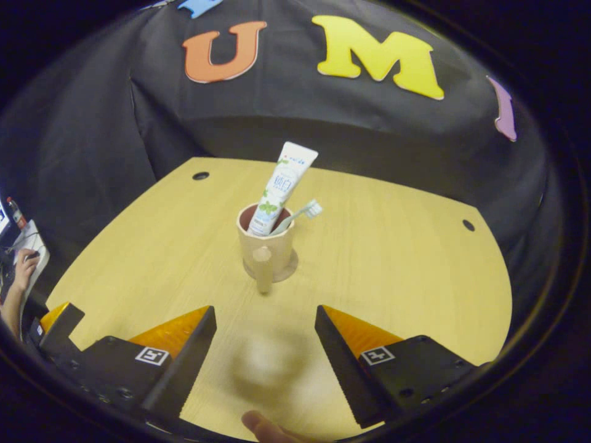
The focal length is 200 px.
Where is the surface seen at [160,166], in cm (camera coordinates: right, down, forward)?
(-50.7, -25.0, 60.4)

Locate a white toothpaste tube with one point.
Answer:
[281, 187]

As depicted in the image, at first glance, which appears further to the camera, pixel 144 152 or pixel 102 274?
pixel 144 152

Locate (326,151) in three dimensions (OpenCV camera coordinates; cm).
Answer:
(8.8, -21.0, 49.4)

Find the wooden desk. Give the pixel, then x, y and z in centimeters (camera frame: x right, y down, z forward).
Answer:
(392, 277), at (17.1, 10.5, 30.0)

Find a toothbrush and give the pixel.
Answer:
[309,209]

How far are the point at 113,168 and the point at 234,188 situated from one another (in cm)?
53.2

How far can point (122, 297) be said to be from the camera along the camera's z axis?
0.22 m

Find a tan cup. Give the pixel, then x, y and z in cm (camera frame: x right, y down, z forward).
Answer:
[266,245], at (-3.5, 3.4, 23.8)

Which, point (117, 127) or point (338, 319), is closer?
point (338, 319)

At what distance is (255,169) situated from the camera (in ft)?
1.83

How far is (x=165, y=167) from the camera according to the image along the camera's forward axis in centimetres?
61.1

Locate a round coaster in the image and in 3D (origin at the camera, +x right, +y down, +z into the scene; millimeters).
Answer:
(292,269), at (-3, 87, 305)

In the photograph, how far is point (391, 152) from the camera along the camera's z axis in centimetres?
43.8

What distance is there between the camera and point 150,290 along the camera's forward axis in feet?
0.80

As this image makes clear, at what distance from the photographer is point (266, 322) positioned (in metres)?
0.23

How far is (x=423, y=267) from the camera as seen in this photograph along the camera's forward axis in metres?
0.31

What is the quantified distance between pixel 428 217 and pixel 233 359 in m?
0.53

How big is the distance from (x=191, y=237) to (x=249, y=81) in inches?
18.45

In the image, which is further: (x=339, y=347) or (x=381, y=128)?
(x=381, y=128)

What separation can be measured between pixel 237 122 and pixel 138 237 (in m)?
0.43

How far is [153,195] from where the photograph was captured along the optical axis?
449 mm
